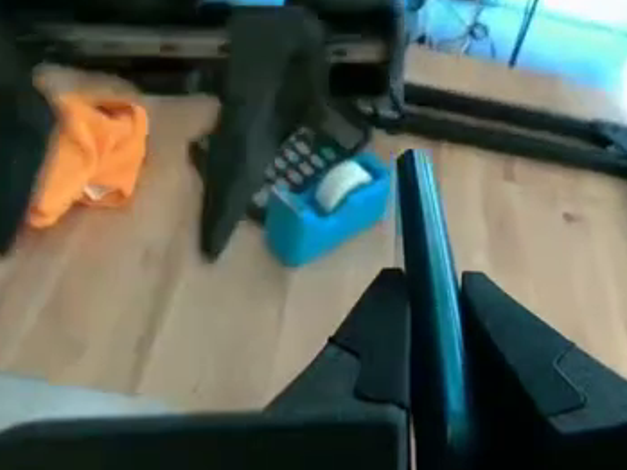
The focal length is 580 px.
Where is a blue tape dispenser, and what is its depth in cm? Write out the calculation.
Position in the image: (320, 216)
Edge pixels: (317, 182), (342, 240)
Size in the image = sqrt((342 - 317)^2 + (240 - 182)^2) = 63 px
Actual size: about 5.7 cm
Depth = focal length * actual size / size in the image = 580 * 5.7 / 63 = 52.5 cm
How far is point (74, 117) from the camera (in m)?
0.482
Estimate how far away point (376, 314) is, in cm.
8.4
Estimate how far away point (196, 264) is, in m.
0.481
